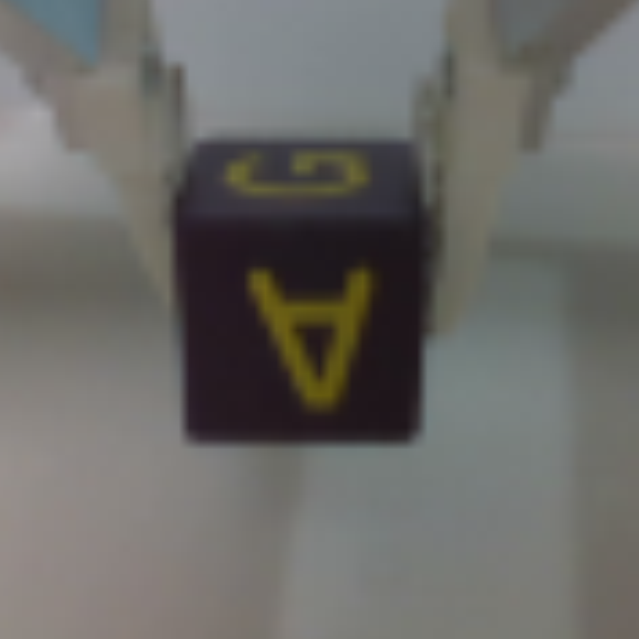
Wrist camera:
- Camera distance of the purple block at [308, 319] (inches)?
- It's about 6.6 inches away.
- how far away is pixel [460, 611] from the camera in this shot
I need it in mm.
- It's roughly 190 millimetres from the lens.
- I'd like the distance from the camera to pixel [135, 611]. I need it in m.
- The depth is 0.194 metres.
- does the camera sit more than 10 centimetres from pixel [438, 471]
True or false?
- true
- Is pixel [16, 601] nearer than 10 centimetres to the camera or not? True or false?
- false
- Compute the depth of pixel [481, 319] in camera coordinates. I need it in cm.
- Somewhere near 24.4 centimetres.
